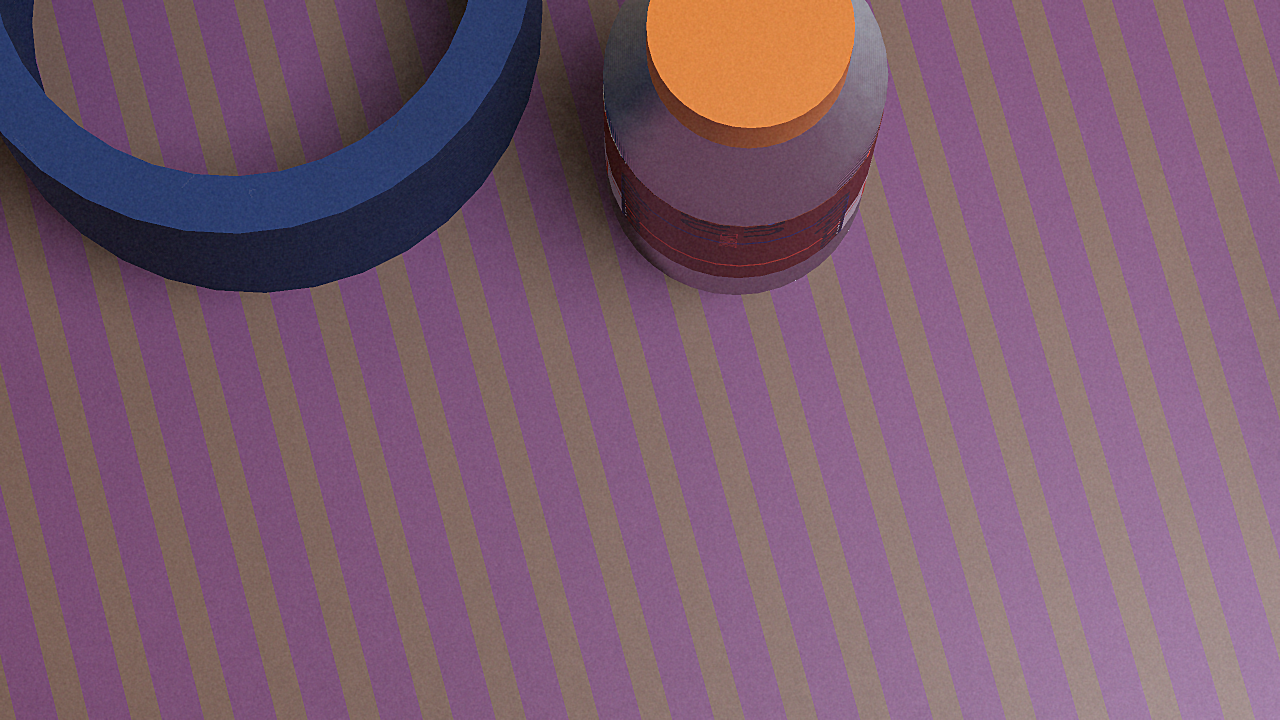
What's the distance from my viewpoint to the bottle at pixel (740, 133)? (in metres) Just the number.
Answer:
0.604
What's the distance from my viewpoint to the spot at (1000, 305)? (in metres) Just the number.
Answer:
0.690
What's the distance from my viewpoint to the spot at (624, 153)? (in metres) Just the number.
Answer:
0.633
